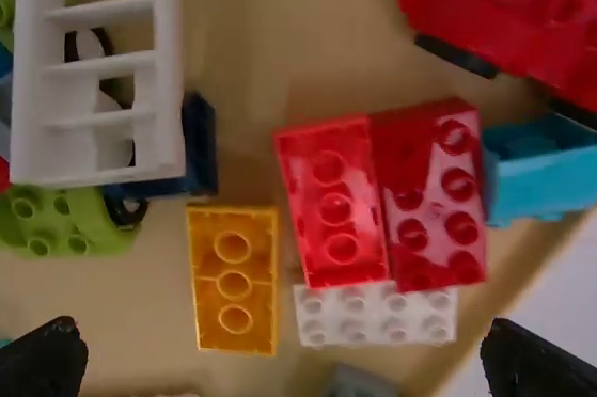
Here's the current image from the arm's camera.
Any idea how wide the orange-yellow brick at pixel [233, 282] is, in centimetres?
3.3
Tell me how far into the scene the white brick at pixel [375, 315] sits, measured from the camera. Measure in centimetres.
17.2
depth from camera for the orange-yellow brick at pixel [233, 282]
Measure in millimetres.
161
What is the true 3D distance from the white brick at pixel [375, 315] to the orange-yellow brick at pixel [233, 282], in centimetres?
6.1
